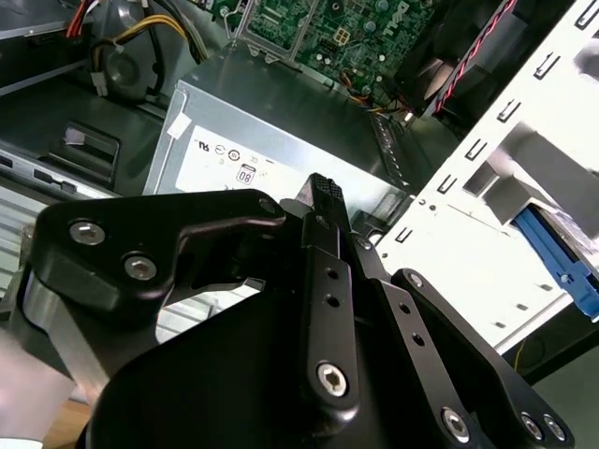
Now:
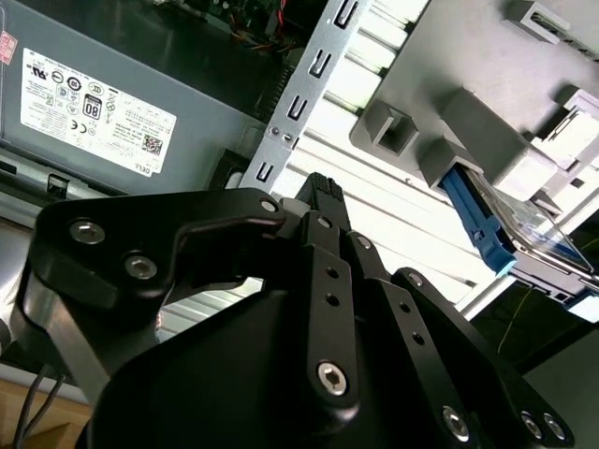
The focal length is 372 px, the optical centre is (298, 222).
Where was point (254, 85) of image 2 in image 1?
[372, 145]
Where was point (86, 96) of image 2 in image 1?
[242, 166]
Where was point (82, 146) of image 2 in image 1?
hidden
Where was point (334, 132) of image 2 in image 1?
hidden
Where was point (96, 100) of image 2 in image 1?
[251, 169]
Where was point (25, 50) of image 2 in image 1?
[196, 127]
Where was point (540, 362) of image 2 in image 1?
[554, 370]
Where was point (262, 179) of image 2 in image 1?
[400, 240]
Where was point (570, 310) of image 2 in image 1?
out of view
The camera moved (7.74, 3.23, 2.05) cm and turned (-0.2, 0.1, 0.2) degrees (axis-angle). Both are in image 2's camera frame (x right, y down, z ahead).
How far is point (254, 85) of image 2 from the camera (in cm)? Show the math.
Match in image 1: (372, 145)
Lens distortion: small
Corrected for the turn = (372, 145) rotated by (0.2, -0.1, -0.2) degrees = (371, 143)
Disparity in x = 371 - 254 = 117 px
Pixels from centre = 371 - 298 = 73 px
Depth = (focal length * move right - pixels from centre * move ahead) / disparity = (372 * 7.74 - 73 * 2.05) / 117 = (2879.28 - 149.65) / 117 = 2729.63 / 117 = 23.3 cm
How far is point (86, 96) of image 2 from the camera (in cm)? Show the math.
Match in image 1: (242, 166)
Lens distortion: small
Corrected for the turn = (242, 166) rotated by (0.2, -0.1, -0.2) degrees = (241, 165)
Disparity in x = 241 - 86 = 155 px
Pixels from centre = 241 - 298 = -57 px
Depth = (focal length * move right - pixels from centre * move ahead) / disparity = (372 * 7.74 - (-57) * 2.05) / 155 = (2879.28 - (-116.85)) / 155 = 2996.13 / 155 = 19.3 cm
